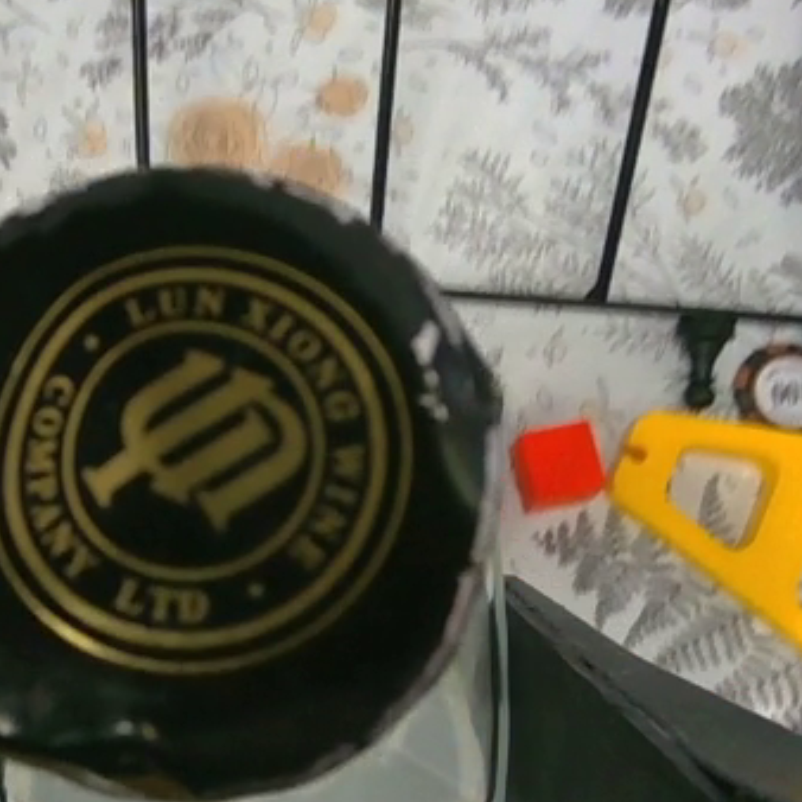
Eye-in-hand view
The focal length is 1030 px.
Which would be the incorrect pick if the instruction was 'take the one on the left in this view', the bottle at (174, 485) or the red block at (556, 461)? The red block
A horizontal scan of the image sees the bottle at (174, 485) before the red block at (556, 461). At which edge, left or right, does the scan finish? Right
Would it be correct to say the bottle at (174, 485) sits farther from the lens than the red block at (556, 461)? No
